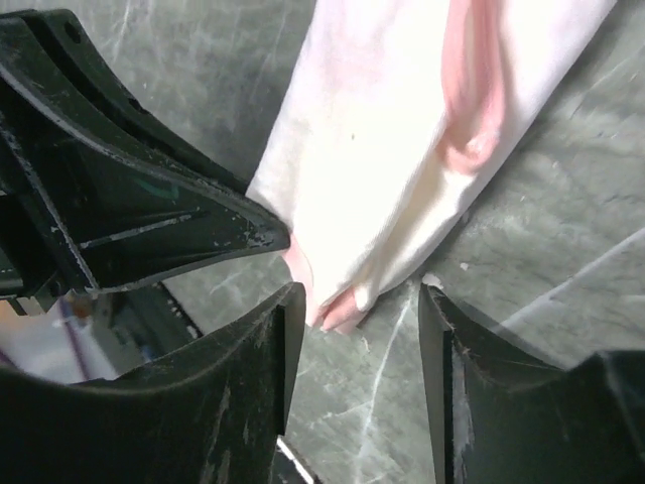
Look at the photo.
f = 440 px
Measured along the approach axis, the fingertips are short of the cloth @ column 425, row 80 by 3.9 cm.
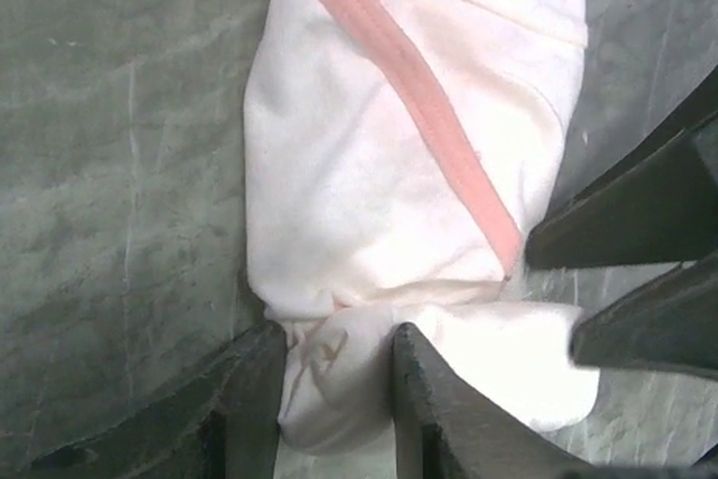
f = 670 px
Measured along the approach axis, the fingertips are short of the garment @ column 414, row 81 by 4.4 cm.
